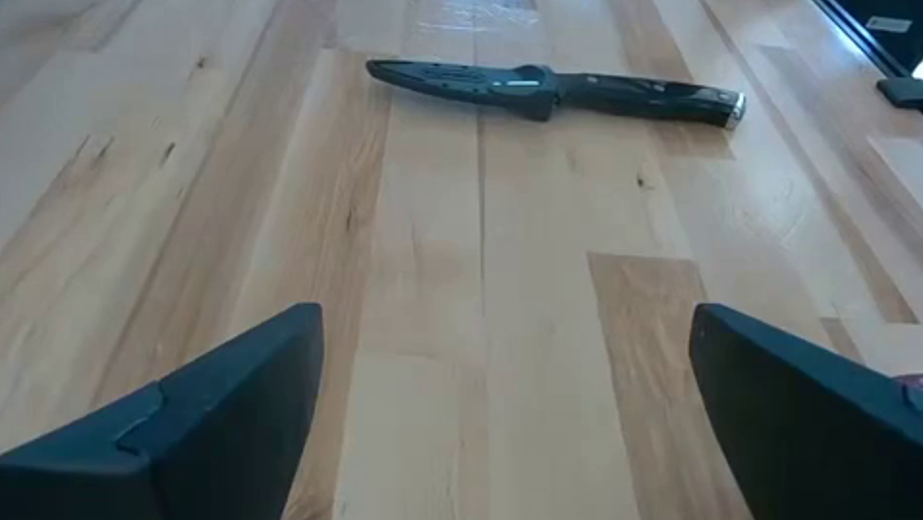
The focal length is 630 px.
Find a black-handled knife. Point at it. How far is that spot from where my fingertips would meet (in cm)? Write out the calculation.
Where the fingertips would meet: at (519, 333), depth ≈ 11.0 cm
Black-handled knife: at (528, 89), depth ≈ 31.7 cm
Ahead = object depth - fingertip depth = 31.7 - 11.0 = 20.7 cm
Right of the fingertips ≈ 2.3 cm
Down from the fingertips ≈ -8.6 cm
Distance = √(ahead² + right² + down²) = √(20.7² + 2.3² + (-8.6)²) = 22.5 cm
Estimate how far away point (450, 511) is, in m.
0.174
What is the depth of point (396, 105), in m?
0.319
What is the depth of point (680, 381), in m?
0.215
